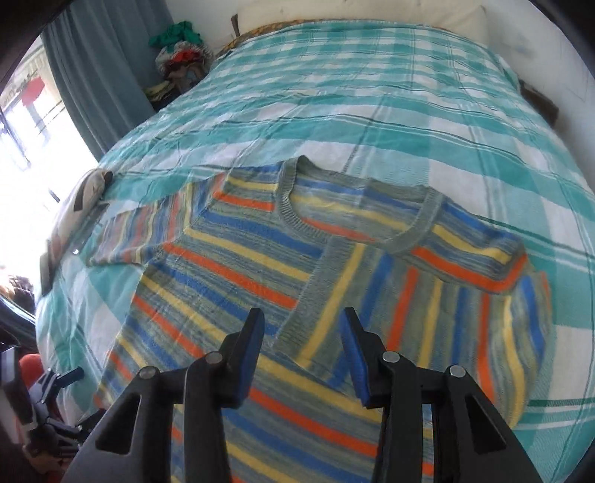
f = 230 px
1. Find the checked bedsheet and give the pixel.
409,112
